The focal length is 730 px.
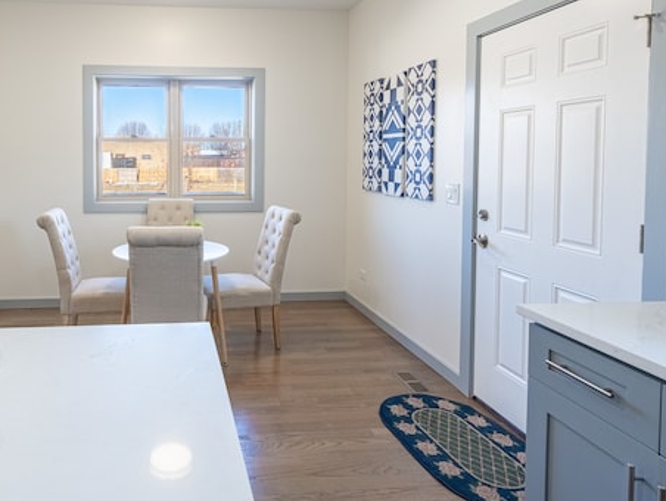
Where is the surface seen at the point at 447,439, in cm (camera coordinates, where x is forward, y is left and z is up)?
(323, -50, -83)

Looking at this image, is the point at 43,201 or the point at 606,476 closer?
the point at 606,476

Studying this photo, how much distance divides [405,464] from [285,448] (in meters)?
0.53

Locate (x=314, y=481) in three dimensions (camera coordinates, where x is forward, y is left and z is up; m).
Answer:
(2.82, 0.07, -0.88)

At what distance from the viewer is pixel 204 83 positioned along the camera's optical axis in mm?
6290

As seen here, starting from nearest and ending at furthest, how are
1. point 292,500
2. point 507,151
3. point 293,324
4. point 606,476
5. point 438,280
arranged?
point 606,476 < point 292,500 < point 507,151 < point 438,280 < point 293,324

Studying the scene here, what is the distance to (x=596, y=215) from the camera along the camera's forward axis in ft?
8.88

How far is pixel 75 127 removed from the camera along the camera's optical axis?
19.6 feet

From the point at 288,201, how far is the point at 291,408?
2.98 meters

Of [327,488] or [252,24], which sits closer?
[327,488]

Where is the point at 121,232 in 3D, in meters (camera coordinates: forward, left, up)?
(6.13, 1.76, 0.15)

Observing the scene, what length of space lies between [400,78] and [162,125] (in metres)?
2.36

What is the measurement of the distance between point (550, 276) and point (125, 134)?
4314 mm

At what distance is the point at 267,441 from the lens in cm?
321

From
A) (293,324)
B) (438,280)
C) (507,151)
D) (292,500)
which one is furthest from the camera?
(293,324)

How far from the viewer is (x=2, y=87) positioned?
19.2 feet

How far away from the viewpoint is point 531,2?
3.11 metres

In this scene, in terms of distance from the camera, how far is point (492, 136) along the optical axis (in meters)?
3.53

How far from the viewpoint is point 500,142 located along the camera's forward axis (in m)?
3.46

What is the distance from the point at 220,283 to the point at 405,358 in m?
1.30

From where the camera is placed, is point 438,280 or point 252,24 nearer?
point 438,280

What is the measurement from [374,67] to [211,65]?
4.78 feet

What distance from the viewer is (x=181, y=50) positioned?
19.9 ft
